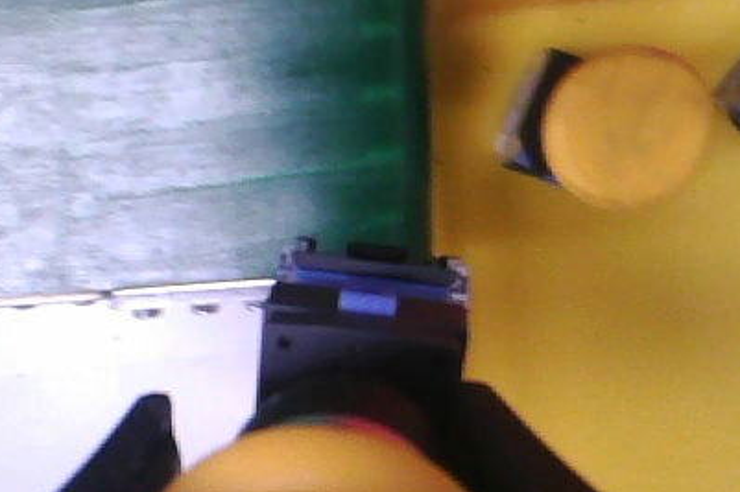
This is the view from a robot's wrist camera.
Set the gripper width for the yellow button at (630, 113): how wide is it?
1. 0.04 m
2. 0.08 m
3. 0.05 m
1.
Which is nearer to us in this shot, the yellow tray or the yellow button at (630, 113)?
1. the yellow button
2. the yellow tray
1.
